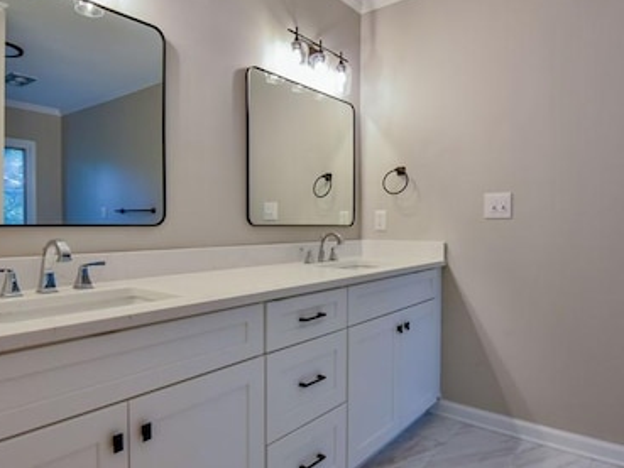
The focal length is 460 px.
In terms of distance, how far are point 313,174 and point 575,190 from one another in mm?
1207

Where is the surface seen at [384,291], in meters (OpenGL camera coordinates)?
(0.30, -0.24, -1.92)

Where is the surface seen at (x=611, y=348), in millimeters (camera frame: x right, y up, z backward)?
(1278, -493, -2014)

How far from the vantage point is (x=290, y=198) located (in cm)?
225

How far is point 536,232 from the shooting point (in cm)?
217

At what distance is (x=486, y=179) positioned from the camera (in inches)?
90.5

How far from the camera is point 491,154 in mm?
2278

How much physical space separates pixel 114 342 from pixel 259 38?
1.57 metres

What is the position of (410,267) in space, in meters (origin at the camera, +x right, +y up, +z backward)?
(0.43, -0.15, -2.03)

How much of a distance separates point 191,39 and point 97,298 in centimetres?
106

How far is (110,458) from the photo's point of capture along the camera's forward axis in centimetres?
98

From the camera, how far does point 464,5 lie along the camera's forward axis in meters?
2.37

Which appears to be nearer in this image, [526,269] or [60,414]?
[60,414]

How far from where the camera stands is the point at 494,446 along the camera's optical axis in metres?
2.13

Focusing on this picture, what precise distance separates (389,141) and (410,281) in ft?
2.93

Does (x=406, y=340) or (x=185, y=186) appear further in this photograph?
(x=406, y=340)

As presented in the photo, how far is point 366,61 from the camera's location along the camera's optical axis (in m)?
2.72

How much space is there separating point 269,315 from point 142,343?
1.35ft

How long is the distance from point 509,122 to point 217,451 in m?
1.91

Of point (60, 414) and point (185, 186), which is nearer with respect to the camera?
point (60, 414)

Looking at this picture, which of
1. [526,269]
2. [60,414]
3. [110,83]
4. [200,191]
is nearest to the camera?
[60,414]

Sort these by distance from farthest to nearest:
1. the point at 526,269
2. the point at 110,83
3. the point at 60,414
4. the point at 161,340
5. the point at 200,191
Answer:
the point at 526,269
the point at 200,191
the point at 110,83
the point at 161,340
the point at 60,414

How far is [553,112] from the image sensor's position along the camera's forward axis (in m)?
2.11
